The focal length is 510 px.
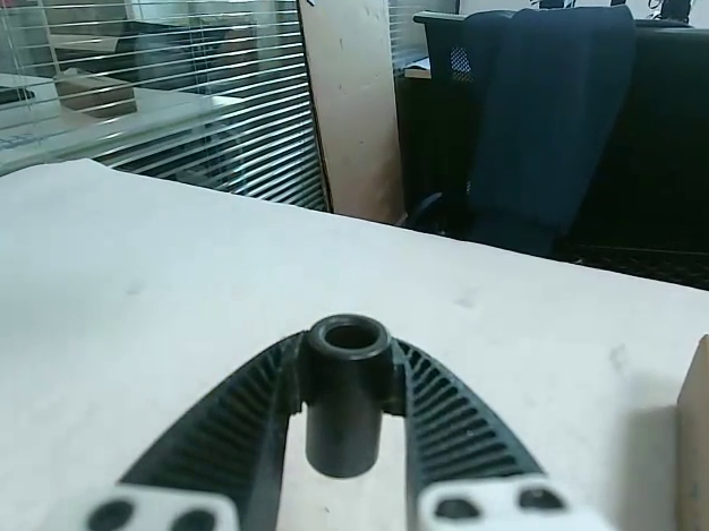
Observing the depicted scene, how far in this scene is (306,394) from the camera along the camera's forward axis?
0.433ft

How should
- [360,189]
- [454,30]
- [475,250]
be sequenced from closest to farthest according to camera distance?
[475,250]
[454,30]
[360,189]

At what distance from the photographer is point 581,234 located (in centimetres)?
63.8

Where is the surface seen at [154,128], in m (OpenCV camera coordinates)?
(-0.374, -0.257, 0.972)

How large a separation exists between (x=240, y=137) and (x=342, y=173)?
0.370 meters

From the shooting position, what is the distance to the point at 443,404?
0.344ft

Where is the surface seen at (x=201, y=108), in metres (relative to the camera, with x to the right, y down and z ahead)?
(-0.317, -0.325, 1.069)

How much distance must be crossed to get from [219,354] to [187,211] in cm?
25.8

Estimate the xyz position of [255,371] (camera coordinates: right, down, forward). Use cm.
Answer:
(-2.3, 2.4, 11.8)

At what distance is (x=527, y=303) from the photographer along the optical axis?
15.33 inches

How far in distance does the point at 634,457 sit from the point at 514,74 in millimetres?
343

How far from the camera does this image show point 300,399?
131mm

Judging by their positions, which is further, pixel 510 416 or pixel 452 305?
pixel 452 305

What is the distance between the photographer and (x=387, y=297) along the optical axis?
0.402 metres

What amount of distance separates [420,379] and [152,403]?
0.239 m

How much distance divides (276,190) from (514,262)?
3.067 ft

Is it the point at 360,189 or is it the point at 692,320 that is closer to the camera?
the point at 692,320

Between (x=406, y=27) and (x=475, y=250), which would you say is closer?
(x=475, y=250)

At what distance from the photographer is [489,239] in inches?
20.71

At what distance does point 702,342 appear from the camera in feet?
0.881

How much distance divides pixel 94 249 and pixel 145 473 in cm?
44.9

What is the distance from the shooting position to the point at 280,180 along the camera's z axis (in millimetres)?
1297

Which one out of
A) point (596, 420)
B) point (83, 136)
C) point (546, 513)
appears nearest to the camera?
point (546, 513)
